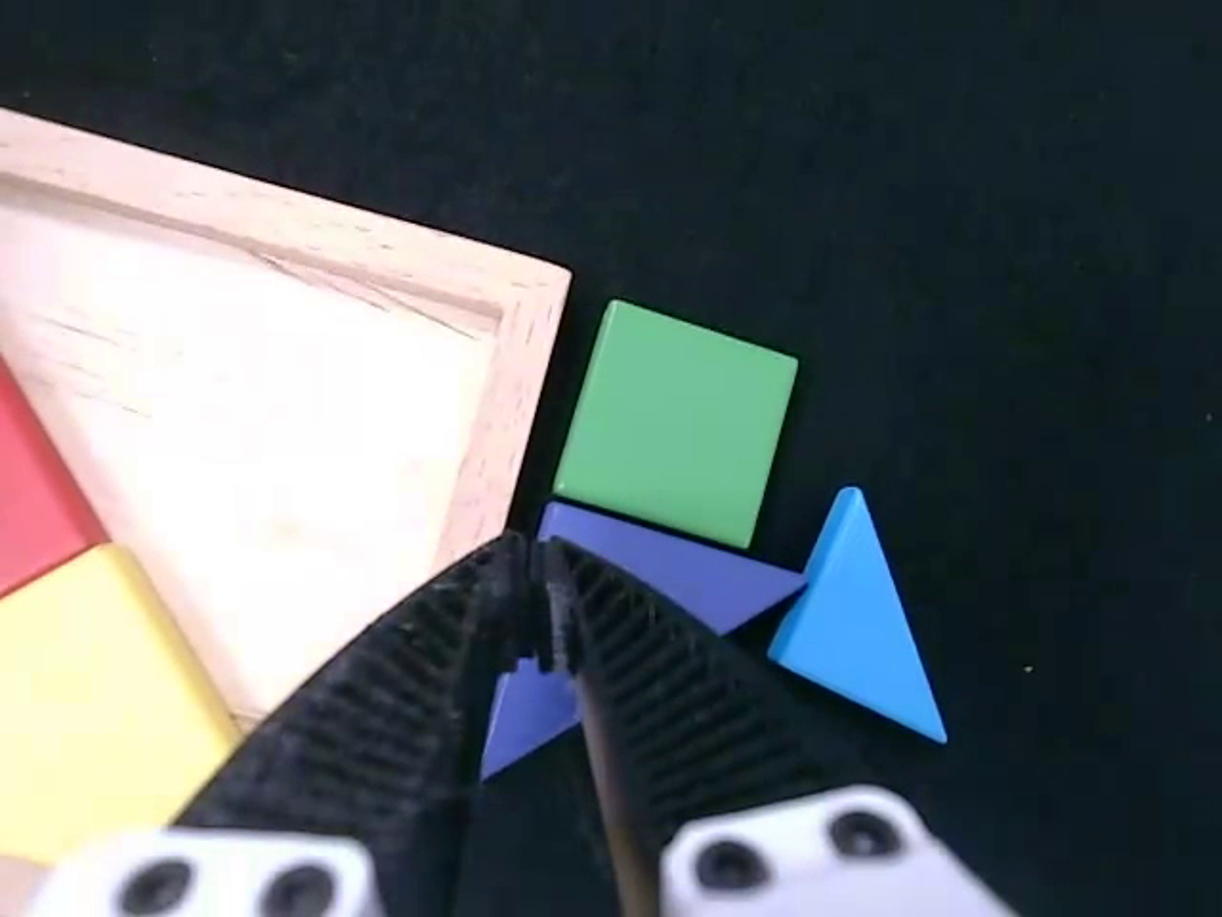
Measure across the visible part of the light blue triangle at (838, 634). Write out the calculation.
True size ≈ 2.5 cm
Edge pixels: (772, 658), (903, 612)
Apparent size = √((903 − 772)² + (658 − 612)²) = 139 px
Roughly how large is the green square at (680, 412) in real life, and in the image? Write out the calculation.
True size ≈ 3.5 cm
Edge pixels: (649, 521), (705, 328)
Apparent size = √((705 − 649)² + (521 − 328)²) = 201 px
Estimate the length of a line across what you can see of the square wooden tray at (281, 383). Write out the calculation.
True size ≈ 7.2 cm
Edge pixels: (171, 606), (287, 190)
Apparent size = √((287 − 171)² + (606 − 190)²) = 432 px
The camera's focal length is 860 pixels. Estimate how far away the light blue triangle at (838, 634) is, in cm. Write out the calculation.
Distance from the camera = focal length × true size / apparent size = 860 × 2.5 / 139 = 15.5 cm
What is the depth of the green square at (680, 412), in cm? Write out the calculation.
Distance from the camera = focal length × true size / apparent size = 860 × 3.5 / 201 = 15.0 cm
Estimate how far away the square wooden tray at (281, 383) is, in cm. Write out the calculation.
Distance from the camera = focal length × true size / apparent size = 860 × 7.2 / 432 = 14.3 cm
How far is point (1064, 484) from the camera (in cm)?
16.8
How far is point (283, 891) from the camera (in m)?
0.072
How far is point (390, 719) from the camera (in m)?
0.092
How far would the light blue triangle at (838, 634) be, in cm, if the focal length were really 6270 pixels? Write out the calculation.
Distance from the camera = focal length × true size / apparent size = 6270 × 2.5 / 139 = 112.8 cm
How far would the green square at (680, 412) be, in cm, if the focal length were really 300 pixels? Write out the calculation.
Distance from the camera = focal length × true size / apparent size = 300 × 3.5 / 201 = 5.2 cm
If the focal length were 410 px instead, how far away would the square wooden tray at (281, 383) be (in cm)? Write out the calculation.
Distance from the camera = focal length × true size / apparent size = 410 × 7.2 / 432 = 6.8 cm
